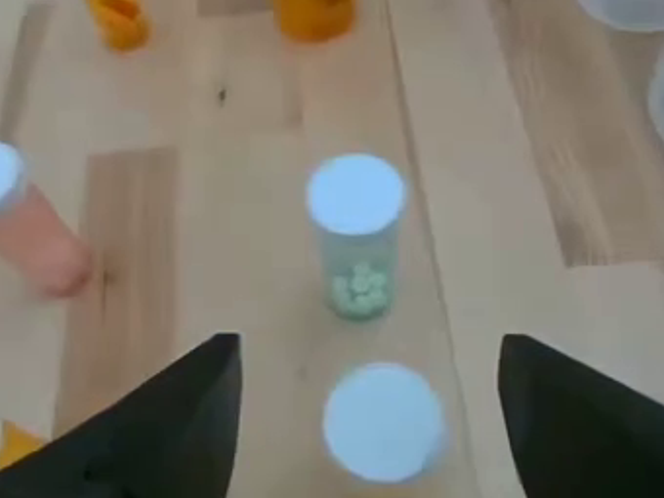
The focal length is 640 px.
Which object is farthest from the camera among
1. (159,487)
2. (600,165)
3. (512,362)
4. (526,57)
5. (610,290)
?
(526,57)

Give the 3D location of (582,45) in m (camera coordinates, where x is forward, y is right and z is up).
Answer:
(0.280, 0.108, 0.088)

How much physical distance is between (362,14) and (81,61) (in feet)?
0.439

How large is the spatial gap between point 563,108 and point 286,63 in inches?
4.71

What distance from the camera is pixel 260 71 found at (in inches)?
11.15

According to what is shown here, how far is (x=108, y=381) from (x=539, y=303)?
0.151 metres

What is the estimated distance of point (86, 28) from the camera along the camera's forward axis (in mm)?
304

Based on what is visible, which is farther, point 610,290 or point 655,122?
point 655,122

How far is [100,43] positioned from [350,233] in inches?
7.79

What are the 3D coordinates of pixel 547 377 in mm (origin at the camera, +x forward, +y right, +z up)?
(90, 30, -18)

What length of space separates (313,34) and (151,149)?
9.0 cm

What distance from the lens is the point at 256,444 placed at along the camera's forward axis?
20.4 centimetres

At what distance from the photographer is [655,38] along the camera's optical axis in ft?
0.919

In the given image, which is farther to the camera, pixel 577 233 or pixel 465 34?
pixel 465 34

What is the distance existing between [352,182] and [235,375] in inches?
3.41

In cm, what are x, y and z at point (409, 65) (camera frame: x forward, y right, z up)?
(28.0, 3.3, 8.0)

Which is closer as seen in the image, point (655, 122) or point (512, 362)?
point (512, 362)

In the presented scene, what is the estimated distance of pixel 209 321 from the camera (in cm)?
22.5

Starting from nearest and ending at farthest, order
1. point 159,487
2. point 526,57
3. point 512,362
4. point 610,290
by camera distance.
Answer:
point 159,487 < point 512,362 < point 610,290 < point 526,57

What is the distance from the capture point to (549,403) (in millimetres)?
90

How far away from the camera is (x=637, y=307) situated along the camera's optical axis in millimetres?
220

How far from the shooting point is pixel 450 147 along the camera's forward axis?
258 millimetres

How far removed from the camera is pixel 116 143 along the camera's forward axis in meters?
0.268
